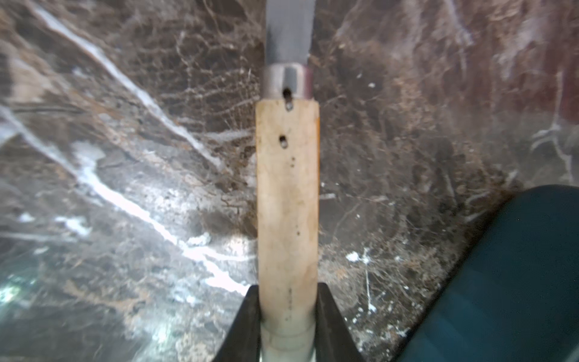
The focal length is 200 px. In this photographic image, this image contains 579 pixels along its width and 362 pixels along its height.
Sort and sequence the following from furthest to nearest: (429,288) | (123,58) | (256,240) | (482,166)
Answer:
1. (429,288)
2. (482,166)
3. (256,240)
4. (123,58)

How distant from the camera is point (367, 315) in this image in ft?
0.552

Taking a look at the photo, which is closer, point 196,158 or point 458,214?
point 196,158

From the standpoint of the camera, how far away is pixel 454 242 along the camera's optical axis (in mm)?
171

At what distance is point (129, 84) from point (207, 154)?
3.9 centimetres

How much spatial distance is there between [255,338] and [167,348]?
0.101 m

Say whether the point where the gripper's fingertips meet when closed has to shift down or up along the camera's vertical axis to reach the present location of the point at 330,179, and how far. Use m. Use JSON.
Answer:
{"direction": "up", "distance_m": 0.051}

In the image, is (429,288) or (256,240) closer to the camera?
(256,240)

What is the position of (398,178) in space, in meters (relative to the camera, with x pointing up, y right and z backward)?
(0.001, 0.073, -0.135)

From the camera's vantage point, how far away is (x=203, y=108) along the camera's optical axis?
93 mm

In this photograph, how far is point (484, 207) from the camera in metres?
0.168

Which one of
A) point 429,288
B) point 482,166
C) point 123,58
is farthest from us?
point 429,288

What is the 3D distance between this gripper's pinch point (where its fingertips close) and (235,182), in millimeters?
58

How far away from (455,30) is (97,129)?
0.188 meters

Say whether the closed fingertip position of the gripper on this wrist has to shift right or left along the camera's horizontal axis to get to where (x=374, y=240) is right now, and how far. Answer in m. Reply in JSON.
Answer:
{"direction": "right", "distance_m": 0.061}

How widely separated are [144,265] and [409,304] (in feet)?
0.675

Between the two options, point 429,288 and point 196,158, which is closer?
point 196,158

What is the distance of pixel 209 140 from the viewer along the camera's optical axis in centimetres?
9.8

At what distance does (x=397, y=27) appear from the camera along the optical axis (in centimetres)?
10.6

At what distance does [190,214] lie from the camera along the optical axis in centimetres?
10.5

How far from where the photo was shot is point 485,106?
138 mm

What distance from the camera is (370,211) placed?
137 millimetres

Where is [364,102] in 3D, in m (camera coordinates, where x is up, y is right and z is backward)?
(0.041, 0.042, -0.113)

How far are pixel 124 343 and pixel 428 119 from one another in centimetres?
22.1

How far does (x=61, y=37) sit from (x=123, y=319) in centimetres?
12.7

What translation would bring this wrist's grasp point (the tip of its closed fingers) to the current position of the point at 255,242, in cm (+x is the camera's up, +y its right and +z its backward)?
(1.6, -2.0, -2.5)

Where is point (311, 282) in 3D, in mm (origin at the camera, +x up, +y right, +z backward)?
(-35, 8, -74)
